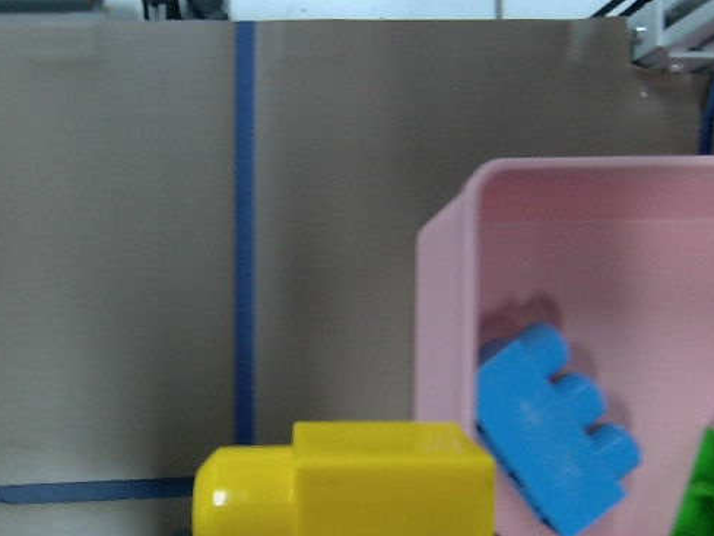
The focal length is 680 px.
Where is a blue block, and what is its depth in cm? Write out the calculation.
Position in the image: (538, 416)
Opposite edges: (490, 343), (608, 509)
Size in pixels = √((608 - 490)² + (509 - 343)²) = 204 px
Actual size ≈ 8.7 cm
Distance from the camera = focal length × actual size / size in pixels = 680 × 8.7 / 204 = 29.0 cm
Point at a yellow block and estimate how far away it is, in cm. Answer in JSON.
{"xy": [368, 514], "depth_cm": 12.7}
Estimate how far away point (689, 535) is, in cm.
34.2
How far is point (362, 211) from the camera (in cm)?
33.4
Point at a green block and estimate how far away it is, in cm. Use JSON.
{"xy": [713, 526], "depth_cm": 33.5}
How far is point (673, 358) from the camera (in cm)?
34.9
